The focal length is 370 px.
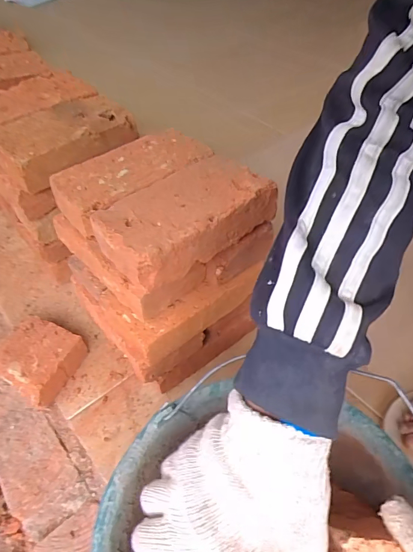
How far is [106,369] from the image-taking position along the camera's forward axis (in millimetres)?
543

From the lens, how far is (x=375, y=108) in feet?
0.660

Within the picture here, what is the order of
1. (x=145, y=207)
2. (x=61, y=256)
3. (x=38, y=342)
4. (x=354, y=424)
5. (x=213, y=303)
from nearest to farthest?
1. (x=354, y=424)
2. (x=145, y=207)
3. (x=213, y=303)
4. (x=38, y=342)
5. (x=61, y=256)

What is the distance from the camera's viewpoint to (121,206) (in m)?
0.396

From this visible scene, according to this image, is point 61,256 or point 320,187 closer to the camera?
point 320,187

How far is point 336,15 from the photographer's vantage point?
1.563m

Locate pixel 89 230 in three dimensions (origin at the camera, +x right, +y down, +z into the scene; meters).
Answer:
(-0.131, -0.050, 0.415)

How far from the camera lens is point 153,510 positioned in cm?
25.5

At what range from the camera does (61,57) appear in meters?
1.176

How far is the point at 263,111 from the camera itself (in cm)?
110.3

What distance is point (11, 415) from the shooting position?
0.495 m

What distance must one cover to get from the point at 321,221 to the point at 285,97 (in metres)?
1.093

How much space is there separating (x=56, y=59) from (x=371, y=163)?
1.270m

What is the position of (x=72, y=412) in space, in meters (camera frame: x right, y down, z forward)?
(-0.184, 0.188, 0.501)

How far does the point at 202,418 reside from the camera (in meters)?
0.366

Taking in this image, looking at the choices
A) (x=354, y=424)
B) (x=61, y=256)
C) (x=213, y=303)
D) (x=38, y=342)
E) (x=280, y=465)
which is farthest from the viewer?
(x=61, y=256)

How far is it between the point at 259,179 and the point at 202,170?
6.7 centimetres

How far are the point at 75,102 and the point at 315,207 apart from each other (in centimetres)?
44.7

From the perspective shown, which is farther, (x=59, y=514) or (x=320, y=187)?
(x=59, y=514)

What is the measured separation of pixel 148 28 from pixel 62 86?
0.873m

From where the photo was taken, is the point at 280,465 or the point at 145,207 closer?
the point at 280,465

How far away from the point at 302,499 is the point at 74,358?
0.380m

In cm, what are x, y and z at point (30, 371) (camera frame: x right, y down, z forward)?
(-23.5, 12.7, 48.8)
